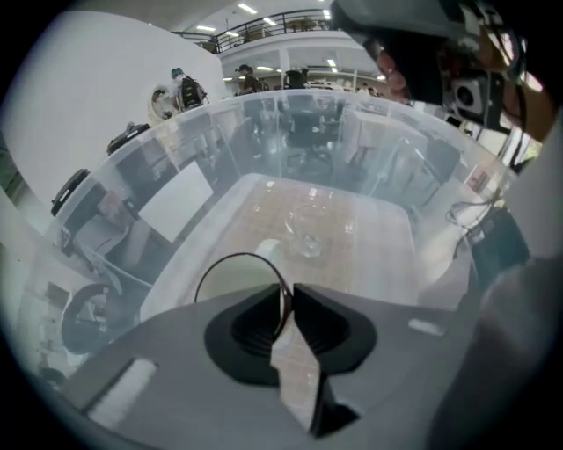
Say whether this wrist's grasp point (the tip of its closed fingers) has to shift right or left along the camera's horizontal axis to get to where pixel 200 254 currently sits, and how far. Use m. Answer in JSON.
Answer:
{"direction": "left", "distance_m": 0.228}

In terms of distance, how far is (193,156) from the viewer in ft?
0.750

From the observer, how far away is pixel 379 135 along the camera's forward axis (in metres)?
0.251

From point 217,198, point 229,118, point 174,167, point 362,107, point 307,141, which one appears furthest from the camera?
point 217,198

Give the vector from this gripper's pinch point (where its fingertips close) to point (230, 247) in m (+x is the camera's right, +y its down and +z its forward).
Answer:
(-0.142, 0.021, 0.214)

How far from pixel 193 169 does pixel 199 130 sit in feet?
0.280

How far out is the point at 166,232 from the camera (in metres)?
0.201

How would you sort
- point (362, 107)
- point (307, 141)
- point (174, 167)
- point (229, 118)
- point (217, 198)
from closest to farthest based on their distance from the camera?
point (174, 167) < point (362, 107) < point (229, 118) < point (307, 141) < point (217, 198)

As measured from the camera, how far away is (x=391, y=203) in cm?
37.7

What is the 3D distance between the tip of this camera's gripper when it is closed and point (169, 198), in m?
0.250

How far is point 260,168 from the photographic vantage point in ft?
1.580

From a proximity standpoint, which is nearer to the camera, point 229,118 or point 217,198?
point 229,118

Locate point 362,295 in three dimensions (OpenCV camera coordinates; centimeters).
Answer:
(16.9, 16.4, 23.3)

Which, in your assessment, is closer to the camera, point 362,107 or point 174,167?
point 174,167

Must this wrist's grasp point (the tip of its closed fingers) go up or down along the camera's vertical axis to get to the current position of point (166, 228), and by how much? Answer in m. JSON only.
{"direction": "up", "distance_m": 0.034}

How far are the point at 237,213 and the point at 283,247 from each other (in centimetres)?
18.3

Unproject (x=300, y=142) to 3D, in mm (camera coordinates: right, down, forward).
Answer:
(50, -218, 348)

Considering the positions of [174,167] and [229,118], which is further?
[229,118]

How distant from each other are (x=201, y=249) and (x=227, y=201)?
0.592 feet

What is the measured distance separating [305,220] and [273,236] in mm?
102

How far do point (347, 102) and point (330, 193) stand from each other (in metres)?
0.269

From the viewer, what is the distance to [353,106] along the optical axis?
232 millimetres

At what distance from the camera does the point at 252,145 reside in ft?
1.291

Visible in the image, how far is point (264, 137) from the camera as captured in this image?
0.365 m

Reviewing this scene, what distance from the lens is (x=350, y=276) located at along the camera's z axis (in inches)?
10.32

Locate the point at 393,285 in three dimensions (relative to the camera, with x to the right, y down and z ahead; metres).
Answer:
(0.255, 0.154, 0.235)

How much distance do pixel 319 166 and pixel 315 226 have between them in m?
0.187
